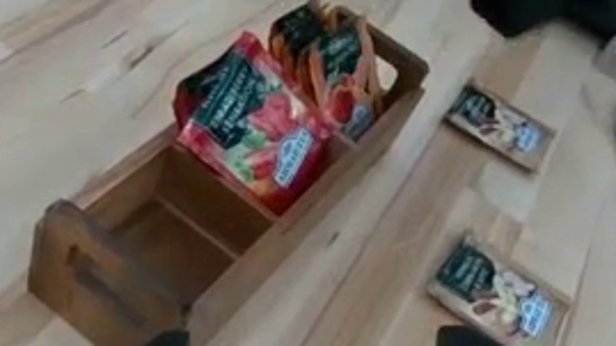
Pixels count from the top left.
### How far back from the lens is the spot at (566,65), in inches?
about 25.5 in

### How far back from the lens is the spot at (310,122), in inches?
about 15.6 in

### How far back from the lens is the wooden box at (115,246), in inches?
about 11.1 in

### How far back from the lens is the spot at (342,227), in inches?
about 16.7 in

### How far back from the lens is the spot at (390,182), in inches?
about 18.3 in

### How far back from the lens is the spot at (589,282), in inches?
about 18.4 in

